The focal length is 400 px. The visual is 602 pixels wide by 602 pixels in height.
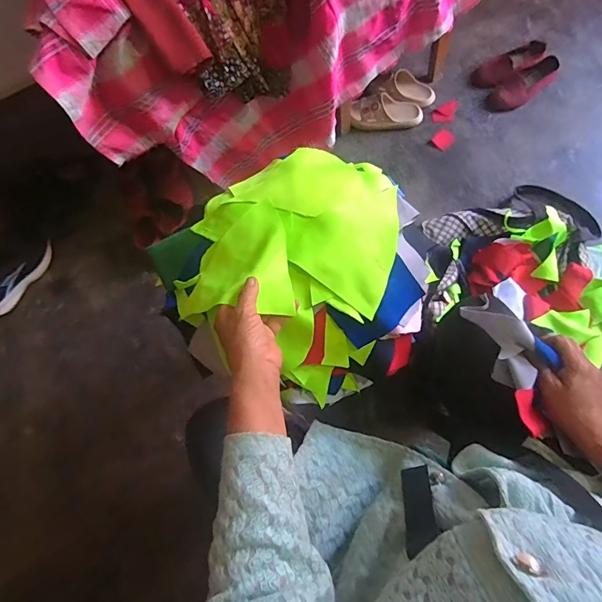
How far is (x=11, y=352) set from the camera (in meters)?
0.99

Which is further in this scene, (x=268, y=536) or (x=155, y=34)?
(x=155, y=34)

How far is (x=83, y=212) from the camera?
3.499 feet

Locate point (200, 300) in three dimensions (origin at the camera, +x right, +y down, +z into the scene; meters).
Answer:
(-0.126, -0.001, 0.509)

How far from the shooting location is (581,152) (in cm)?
107.8

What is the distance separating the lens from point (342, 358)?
0.52 m

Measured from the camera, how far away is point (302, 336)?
498 millimetres

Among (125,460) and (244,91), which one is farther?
(125,460)

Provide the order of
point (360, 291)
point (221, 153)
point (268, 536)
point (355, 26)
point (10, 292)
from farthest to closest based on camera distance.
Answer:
point (10, 292) → point (221, 153) → point (355, 26) → point (360, 291) → point (268, 536)

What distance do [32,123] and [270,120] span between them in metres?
0.62

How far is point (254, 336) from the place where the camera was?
0.42m

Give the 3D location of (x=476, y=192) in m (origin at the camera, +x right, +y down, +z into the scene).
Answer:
(0.481, -0.297, 1.081)

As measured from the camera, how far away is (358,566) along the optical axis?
16.75 inches

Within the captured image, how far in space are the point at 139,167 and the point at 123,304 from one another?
0.39m

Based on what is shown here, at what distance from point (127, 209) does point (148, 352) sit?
1.241ft

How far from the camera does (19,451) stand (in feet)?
2.89

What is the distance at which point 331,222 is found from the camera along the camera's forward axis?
51.2cm

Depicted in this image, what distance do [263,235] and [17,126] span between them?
905mm

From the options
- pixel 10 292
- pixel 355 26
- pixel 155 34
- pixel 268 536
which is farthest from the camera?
pixel 10 292

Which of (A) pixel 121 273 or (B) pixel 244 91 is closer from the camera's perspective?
(B) pixel 244 91

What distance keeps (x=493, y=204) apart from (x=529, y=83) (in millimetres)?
435

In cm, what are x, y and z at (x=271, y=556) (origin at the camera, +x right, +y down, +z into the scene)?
(-2.4, 21.1, 34.4)

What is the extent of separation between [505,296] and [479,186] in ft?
1.26
